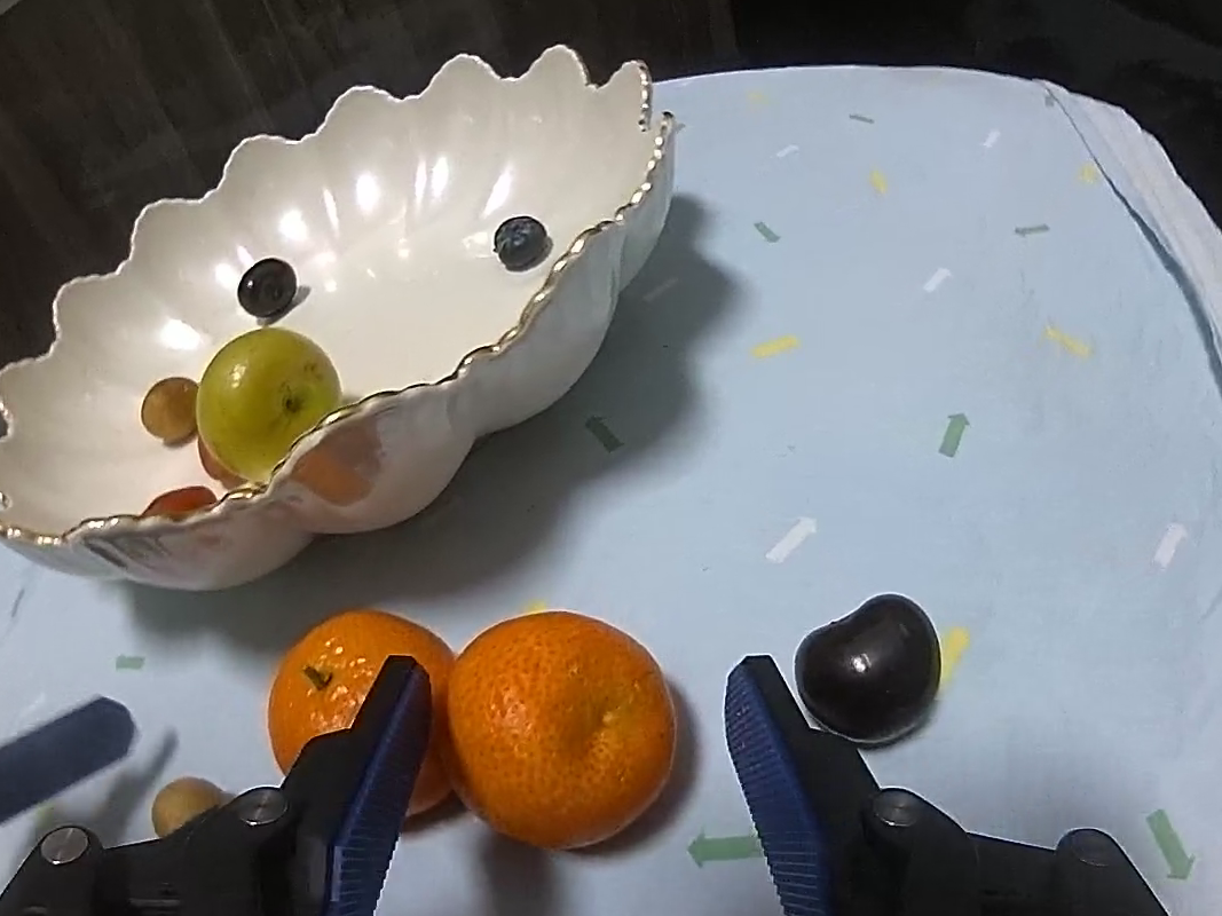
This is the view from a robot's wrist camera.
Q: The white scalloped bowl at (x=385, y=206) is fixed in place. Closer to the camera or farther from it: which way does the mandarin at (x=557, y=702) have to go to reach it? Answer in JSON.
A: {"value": "farther"}
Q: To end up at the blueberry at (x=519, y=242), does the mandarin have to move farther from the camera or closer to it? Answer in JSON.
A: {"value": "farther"}
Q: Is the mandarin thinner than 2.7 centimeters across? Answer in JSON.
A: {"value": false}
